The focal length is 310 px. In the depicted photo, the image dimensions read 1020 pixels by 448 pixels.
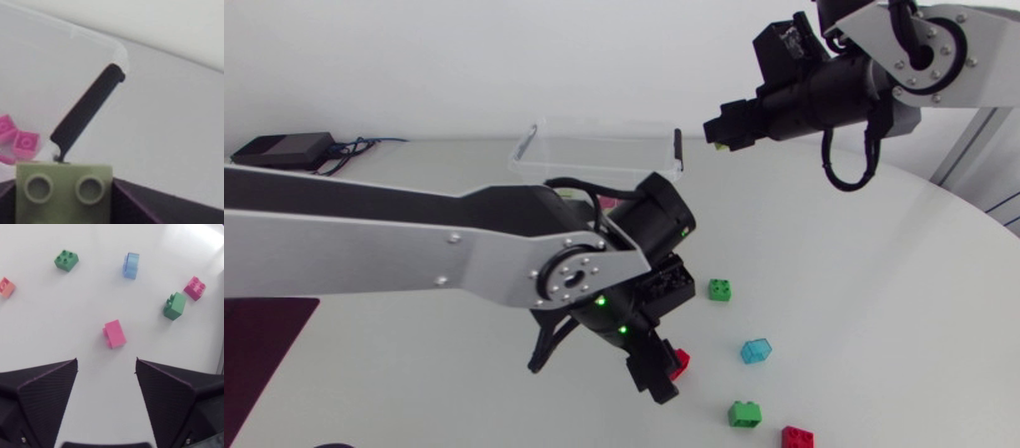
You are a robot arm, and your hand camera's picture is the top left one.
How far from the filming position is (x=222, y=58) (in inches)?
24.01

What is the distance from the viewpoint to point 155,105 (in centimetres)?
52.4

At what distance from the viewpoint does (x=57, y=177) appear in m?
0.098

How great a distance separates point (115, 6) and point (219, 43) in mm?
219

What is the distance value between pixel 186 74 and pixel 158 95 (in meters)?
0.090

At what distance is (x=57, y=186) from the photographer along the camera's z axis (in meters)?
0.098

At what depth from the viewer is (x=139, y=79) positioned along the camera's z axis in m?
0.562

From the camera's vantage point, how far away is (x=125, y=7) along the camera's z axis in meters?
0.602

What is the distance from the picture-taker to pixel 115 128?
477 millimetres

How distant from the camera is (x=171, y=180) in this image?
1.405 feet

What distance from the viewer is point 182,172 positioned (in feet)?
1.443

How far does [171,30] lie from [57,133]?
0.447m

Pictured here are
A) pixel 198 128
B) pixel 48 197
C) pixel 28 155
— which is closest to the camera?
pixel 48 197

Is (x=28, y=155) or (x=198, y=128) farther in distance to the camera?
(x=198, y=128)

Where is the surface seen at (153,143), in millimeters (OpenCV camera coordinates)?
(63, 47, 468)

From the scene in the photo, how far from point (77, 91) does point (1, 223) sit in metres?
0.307

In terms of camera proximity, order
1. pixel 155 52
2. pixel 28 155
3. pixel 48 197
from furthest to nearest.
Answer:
pixel 155 52
pixel 28 155
pixel 48 197

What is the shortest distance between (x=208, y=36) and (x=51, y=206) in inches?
22.14

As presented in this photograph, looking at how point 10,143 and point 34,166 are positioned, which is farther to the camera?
point 10,143

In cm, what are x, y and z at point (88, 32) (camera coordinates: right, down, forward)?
(-2.4, -8.6, 33.0)

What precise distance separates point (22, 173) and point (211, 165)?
407 millimetres

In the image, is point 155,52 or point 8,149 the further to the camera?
point 155,52

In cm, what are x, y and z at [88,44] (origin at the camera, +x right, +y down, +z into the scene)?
(-2.4, -7.2, 33.0)
